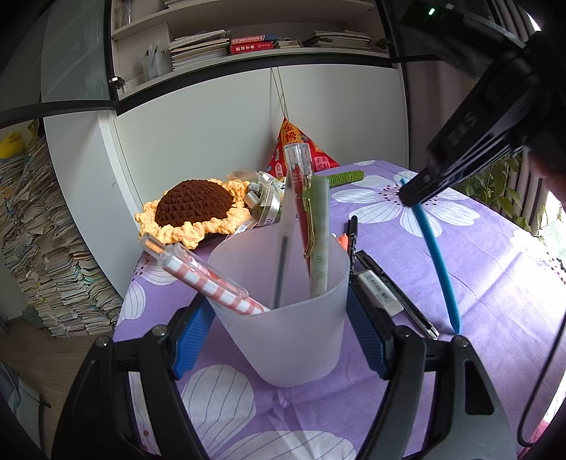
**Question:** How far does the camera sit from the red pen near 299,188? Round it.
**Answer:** 12cm

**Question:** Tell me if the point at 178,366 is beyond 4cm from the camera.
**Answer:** Yes

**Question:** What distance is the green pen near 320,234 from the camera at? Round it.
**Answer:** 11cm

